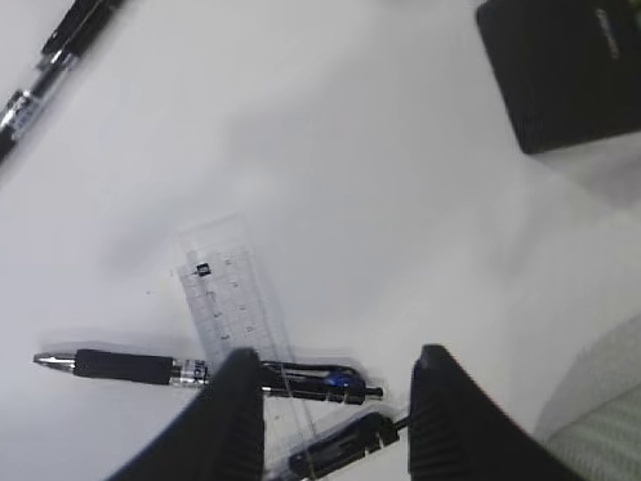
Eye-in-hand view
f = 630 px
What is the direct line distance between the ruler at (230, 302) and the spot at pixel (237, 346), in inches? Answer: Looks like 0.8in.
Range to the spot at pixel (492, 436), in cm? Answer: It's 8.4cm away.
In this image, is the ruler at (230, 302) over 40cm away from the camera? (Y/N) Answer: N.
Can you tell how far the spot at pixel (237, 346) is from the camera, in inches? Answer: Roughly 11.1in from the viewpoint.
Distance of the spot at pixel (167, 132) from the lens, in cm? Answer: Roughly 27.7cm from the viewpoint.
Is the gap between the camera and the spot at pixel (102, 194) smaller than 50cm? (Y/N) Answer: Y.
